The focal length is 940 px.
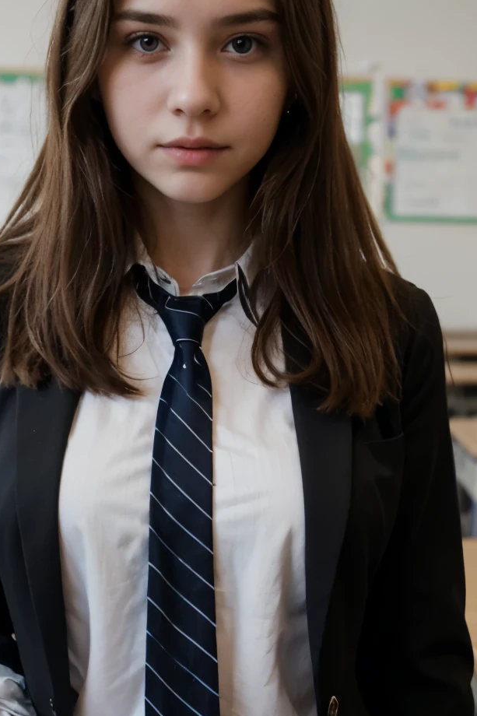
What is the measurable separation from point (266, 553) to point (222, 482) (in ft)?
0.25

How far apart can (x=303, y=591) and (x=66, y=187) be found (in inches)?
17.7

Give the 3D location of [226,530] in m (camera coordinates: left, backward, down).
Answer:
(0.01, -0.86, 0.16)

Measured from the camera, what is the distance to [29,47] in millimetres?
5117

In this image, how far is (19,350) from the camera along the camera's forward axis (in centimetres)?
90

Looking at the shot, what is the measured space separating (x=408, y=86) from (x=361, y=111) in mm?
291

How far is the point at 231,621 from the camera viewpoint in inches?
34.8

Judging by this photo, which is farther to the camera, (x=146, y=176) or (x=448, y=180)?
(x=448, y=180)

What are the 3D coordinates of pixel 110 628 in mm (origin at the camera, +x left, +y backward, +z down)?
(118, -870, 250)

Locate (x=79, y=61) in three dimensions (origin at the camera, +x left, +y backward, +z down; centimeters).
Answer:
(15, -86, -27)

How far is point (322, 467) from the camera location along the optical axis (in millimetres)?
871

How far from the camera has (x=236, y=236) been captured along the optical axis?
101cm

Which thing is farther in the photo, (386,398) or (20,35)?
(20,35)

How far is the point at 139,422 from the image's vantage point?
902 millimetres

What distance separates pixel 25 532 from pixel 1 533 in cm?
3

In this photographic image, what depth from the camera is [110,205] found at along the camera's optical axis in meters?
0.94

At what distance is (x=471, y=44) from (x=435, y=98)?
343 millimetres

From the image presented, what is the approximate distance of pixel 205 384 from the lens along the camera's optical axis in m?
0.92

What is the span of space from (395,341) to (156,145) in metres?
0.31

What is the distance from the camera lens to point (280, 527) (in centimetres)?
86

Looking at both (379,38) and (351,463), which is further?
(379,38)
